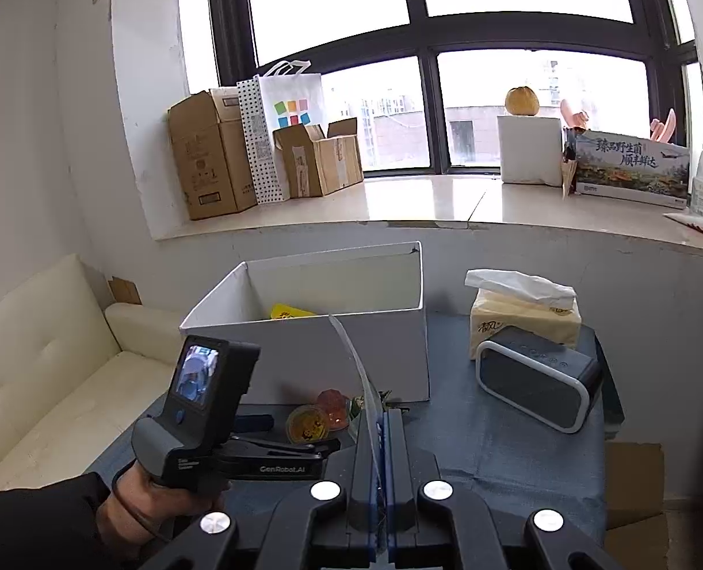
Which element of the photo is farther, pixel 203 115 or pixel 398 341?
pixel 203 115

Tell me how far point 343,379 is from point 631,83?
112.7 cm

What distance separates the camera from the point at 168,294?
1.05 meters

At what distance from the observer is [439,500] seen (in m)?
0.07

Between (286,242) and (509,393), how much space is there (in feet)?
1.76

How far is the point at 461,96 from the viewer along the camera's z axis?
94.9cm

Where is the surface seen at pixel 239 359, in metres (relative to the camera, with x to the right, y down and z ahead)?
(-0.082, 0.052, 0.243)

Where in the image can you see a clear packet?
(360, 368)

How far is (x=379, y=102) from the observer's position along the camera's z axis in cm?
107.6

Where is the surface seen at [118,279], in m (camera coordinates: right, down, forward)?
(-0.940, -0.052, 1.206)

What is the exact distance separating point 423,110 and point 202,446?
43.39 inches

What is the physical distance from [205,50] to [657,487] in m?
1.91

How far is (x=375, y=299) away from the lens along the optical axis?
21.67 inches

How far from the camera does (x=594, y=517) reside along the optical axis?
19.6 cm

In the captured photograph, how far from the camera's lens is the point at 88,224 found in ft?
3.79

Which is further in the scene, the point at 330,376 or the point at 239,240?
the point at 239,240

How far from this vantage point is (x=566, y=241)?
1.556ft

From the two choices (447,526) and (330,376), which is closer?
(447,526)
